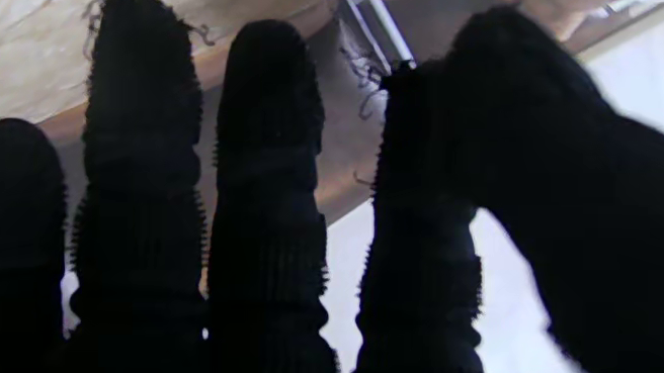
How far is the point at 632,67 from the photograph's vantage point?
87.8 centimetres

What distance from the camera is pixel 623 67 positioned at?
2.854 feet

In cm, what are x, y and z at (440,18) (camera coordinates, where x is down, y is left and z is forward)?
(-22.7, -14.1, 78.3)

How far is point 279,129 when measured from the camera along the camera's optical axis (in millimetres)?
104

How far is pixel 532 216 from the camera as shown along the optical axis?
0.072m

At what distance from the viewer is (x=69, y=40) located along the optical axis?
1.157ft

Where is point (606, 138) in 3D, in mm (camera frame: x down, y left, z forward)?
(-5, -30, 69)

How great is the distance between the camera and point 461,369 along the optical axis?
11.2 cm

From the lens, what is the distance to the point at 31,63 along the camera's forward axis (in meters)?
0.351

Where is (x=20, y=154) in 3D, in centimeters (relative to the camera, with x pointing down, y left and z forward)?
(-0.6, 5.2, 8.6)

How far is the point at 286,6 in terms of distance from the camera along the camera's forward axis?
1.924 feet

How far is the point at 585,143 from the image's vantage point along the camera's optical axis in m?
0.070
